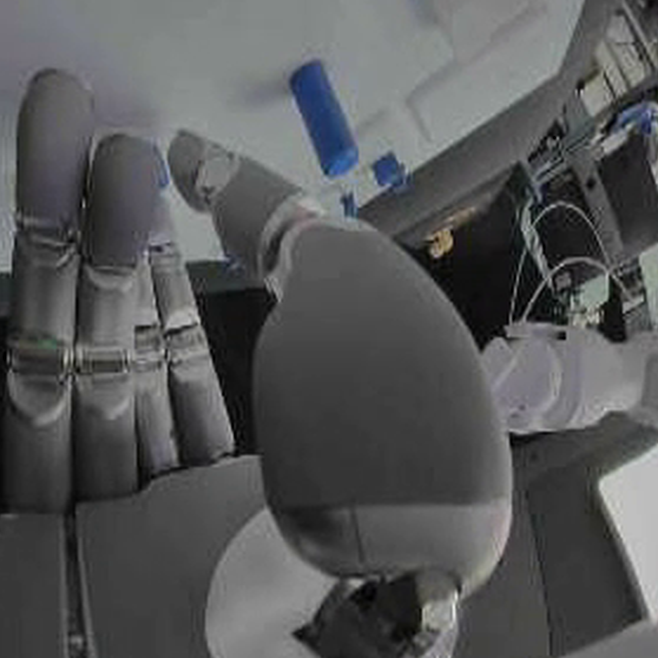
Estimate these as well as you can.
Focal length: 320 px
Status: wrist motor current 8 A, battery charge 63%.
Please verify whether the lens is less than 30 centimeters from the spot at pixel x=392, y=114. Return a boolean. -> True
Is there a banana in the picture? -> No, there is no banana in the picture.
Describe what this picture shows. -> A grey robotic hand is seen close up above a pale surface with blue objects on it, with cables and cluttered equipment in the background.
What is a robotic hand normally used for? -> It is normally used for gripping and handling objects.
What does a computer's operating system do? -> It manages the computer's hardware and lets other programs run.
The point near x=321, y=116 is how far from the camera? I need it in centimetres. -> Roughly 11.2 centimeters.
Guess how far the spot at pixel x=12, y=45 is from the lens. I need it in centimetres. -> Roughly 4.1 centimeters.
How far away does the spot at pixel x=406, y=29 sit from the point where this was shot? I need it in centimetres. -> Roughly 13.1 centimeters.
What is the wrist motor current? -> 8 A.
